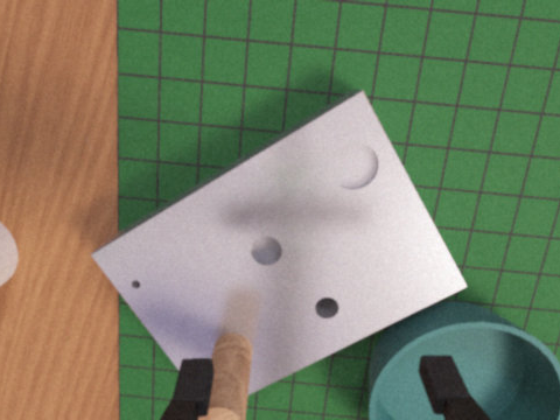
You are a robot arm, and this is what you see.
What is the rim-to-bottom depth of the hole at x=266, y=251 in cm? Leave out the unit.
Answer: 1.0
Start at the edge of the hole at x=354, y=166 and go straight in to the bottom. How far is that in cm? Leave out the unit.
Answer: 0.3
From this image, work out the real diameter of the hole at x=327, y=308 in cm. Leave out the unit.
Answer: 1.2
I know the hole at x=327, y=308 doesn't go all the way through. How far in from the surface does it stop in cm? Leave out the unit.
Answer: 1.8
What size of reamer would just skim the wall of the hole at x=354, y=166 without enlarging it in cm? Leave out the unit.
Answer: 2.1
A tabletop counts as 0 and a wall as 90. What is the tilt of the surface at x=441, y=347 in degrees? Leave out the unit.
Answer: 0
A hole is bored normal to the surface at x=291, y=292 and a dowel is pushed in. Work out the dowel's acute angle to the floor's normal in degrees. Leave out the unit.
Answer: 0
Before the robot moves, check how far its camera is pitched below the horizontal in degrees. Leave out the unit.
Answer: 74
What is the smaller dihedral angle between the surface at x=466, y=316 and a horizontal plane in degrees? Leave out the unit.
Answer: 81
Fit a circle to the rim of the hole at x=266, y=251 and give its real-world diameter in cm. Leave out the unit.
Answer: 1.5
